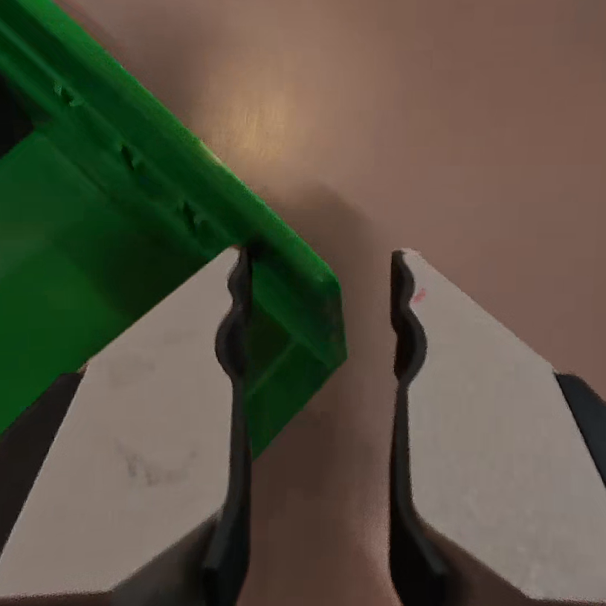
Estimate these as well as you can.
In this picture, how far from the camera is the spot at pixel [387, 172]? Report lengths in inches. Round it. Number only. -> 10
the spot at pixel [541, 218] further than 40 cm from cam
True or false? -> false
